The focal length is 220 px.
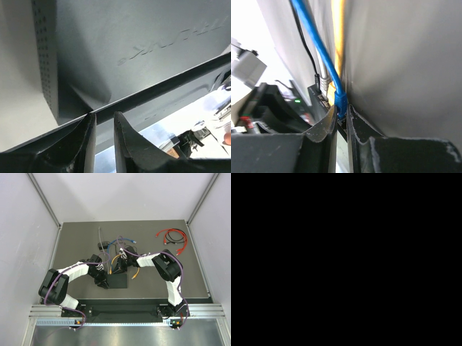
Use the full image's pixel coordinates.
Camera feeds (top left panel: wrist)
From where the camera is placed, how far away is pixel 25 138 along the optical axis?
0.599 feet

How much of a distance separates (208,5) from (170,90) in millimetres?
199

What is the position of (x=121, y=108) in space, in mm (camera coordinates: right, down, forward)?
(7, 27, 268)

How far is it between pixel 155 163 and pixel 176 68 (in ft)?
0.40

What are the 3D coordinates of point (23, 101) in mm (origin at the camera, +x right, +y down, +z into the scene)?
(-60, 10, 138)

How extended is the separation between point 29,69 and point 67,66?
0.03m

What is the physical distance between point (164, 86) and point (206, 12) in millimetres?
185

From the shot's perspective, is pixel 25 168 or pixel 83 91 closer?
pixel 25 168

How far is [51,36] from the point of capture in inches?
3.25

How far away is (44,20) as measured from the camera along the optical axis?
82 mm

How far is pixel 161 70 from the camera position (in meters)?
0.16

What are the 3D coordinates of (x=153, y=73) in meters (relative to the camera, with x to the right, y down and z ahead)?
(0.026, -0.010, 0.155)

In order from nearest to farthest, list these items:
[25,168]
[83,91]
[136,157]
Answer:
[25,168] → [136,157] → [83,91]

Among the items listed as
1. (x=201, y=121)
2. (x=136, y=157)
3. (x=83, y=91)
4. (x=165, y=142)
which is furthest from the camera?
(x=201, y=121)

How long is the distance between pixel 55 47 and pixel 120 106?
19.0 cm

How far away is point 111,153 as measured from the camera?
1.407ft

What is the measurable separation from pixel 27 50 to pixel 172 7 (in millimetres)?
71

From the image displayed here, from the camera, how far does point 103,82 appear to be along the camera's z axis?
12.5cm

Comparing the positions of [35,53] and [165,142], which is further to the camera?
[165,142]

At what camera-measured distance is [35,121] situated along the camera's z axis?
0.17 m

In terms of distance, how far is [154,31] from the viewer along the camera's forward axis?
106 mm

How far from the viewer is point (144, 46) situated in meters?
0.11
